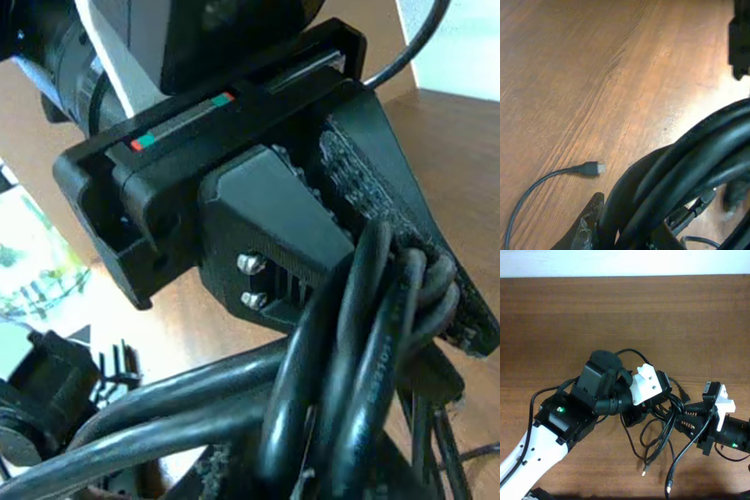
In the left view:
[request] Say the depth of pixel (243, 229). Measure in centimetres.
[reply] 10.9
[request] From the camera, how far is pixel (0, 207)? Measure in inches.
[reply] 92.5
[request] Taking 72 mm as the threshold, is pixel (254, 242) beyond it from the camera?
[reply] yes
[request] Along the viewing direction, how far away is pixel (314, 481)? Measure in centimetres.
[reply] 6.6
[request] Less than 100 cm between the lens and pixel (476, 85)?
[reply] yes
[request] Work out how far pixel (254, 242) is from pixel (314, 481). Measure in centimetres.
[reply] 5.7
